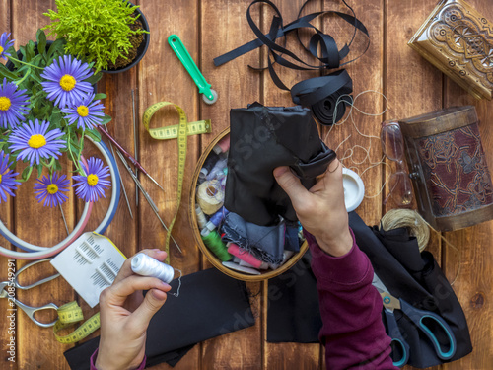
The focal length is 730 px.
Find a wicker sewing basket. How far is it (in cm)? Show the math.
Position in the image: (210, 253)
Edges: (194, 172), (261, 280)
Size in pixels = √((261 − 194)² + (280 − 172)²) = 127 px
True size ≈ 18.1 cm
Distance = focal length × true size / size in pixels = 730 × 18.1 / 127 = 104.0 cm
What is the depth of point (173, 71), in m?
1.090
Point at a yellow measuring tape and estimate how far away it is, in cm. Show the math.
Position in the image: (180, 135)
Edges: (167, 250), (175, 104)
Size in pixels = √((175 − 167)² + (250 − 104)²) = 146 px
True size ≈ 21.7 cm
Distance = focal length × true size / size in pixels = 730 × 21.7 / 146 = 108.5 cm
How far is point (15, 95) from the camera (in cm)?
88.9
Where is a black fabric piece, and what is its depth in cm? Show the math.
Position in the image: (269, 153)
Edges: (246, 220), (291, 107)
Size in pixels = √((291 − 246)² + (220 − 107)²) = 122 px
True size ≈ 14.9 cm
Distance = focal length × true size / size in pixels = 730 × 14.9 / 122 = 89.2 cm
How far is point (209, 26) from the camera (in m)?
1.091
